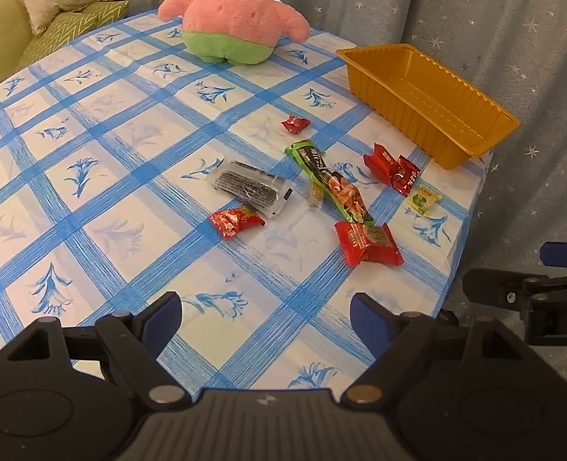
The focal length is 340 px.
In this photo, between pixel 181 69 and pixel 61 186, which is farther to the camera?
pixel 181 69

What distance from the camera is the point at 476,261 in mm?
883

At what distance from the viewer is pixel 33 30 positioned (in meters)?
0.817

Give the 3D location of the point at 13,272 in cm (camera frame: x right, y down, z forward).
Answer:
(-27.9, 4.8, 26.6)

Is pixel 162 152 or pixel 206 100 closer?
pixel 162 152

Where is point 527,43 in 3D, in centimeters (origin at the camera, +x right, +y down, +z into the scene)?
(48.2, -35.2, 44.7)

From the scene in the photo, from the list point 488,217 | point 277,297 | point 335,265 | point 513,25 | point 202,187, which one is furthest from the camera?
point 488,217

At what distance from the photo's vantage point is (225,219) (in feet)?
1.068

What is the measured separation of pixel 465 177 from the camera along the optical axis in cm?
43.0

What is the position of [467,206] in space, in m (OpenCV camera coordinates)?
(0.243, -0.028, 0.395)

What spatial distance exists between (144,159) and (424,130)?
14.58 inches

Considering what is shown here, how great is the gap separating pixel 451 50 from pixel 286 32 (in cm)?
38.6

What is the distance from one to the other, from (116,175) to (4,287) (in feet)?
0.611

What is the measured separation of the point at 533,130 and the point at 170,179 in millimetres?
732

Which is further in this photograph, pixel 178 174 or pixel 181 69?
pixel 181 69

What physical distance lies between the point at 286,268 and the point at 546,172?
697mm

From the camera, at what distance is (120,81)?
471 millimetres

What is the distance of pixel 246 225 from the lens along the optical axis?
331 mm

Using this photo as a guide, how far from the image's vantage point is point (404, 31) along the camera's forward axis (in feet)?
2.079

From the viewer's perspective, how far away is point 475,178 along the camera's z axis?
432 millimetres

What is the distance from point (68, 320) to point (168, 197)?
6.65 inches

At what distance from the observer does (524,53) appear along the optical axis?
0.464 meters

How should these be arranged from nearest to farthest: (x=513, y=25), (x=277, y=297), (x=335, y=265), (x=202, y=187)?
(x=277, y=297) → (x=335, y=265) → (x=202, y=187) → (x=513, y=25)
